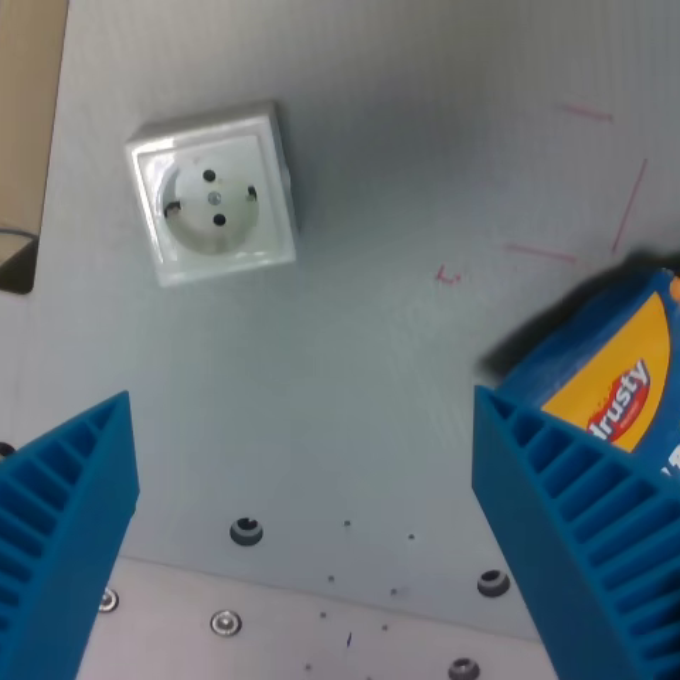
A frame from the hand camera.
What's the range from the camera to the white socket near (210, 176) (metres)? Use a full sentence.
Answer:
As far as I can tell, the white socket near (210, 176) is 0.367 metres from the camera.
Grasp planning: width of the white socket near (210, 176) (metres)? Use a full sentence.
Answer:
The white socket near (210, 176) measures 0.062 metres across.
